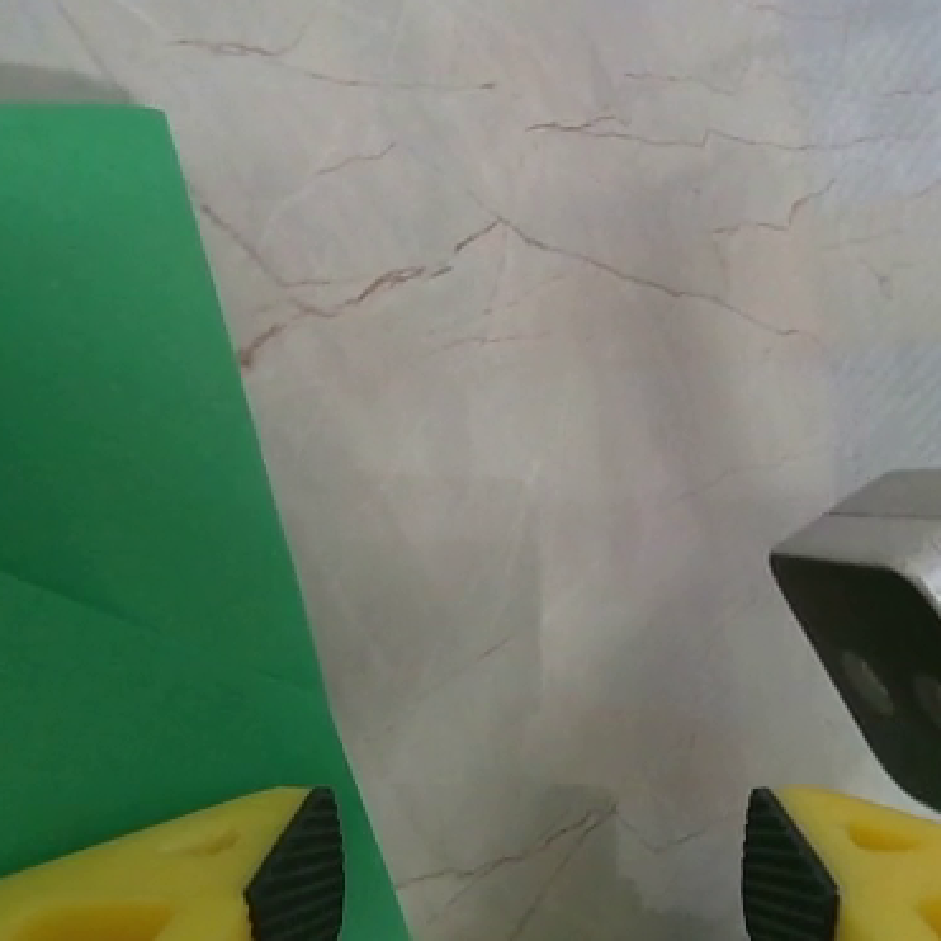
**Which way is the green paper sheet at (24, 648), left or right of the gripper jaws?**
left

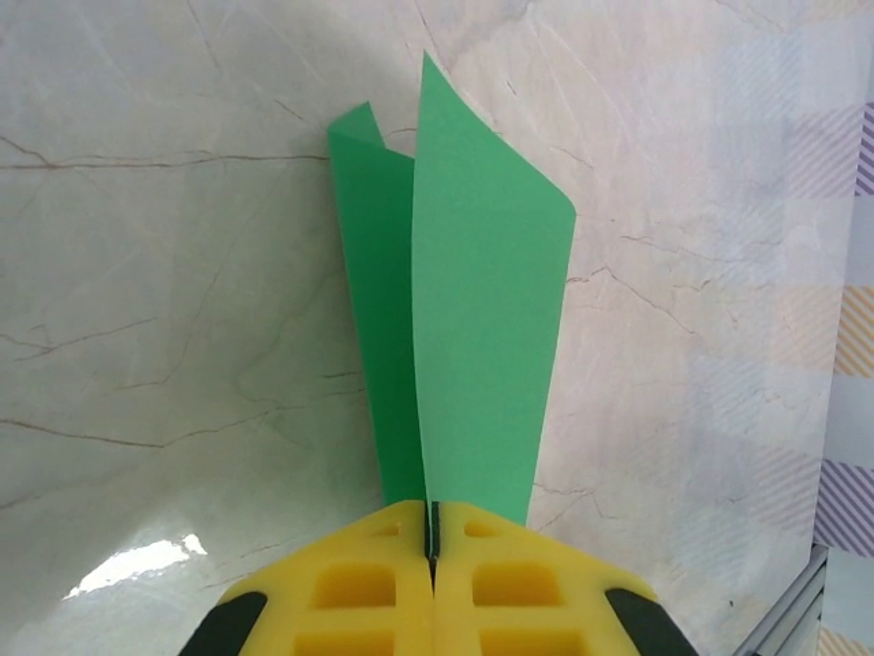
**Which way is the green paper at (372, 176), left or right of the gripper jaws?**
left

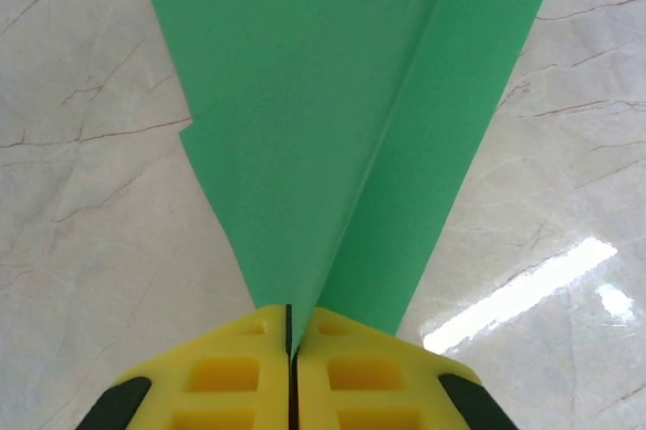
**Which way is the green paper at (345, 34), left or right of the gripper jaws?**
right

